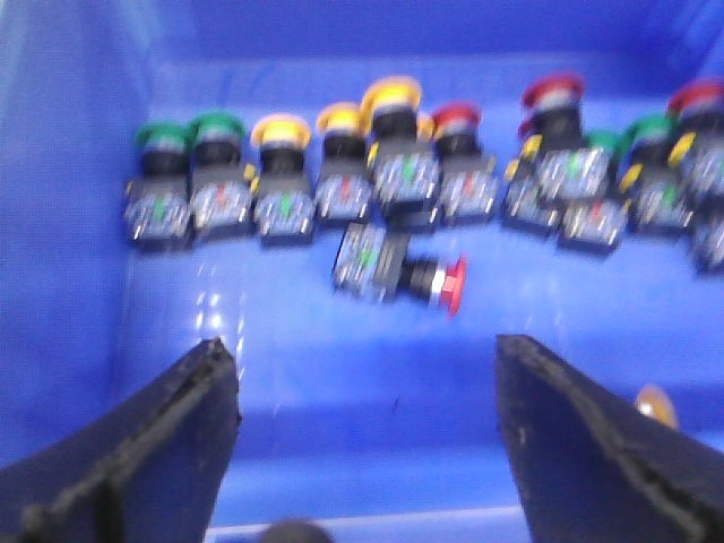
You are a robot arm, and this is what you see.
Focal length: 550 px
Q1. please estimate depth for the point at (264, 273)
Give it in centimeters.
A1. Somewhere near 35 cm.

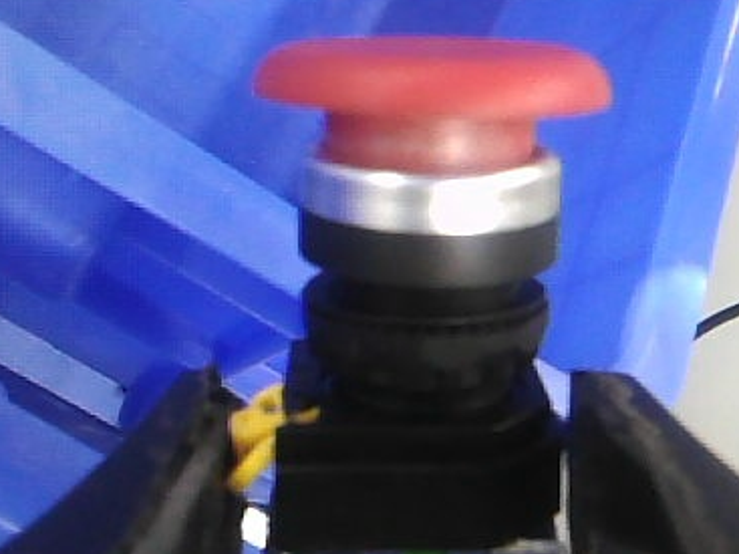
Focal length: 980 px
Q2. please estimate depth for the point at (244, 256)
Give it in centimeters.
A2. Somewhere near 17 cm.

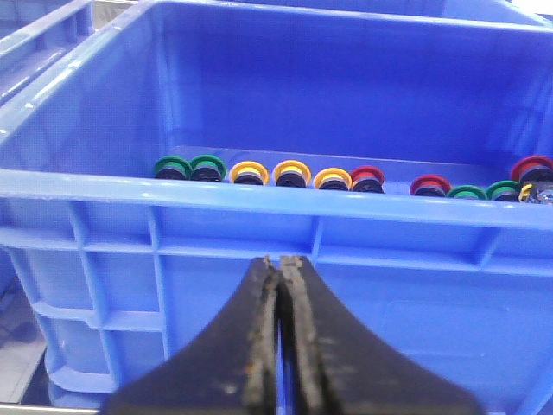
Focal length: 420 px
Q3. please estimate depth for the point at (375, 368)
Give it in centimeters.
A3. Somewhere near 6 cm.

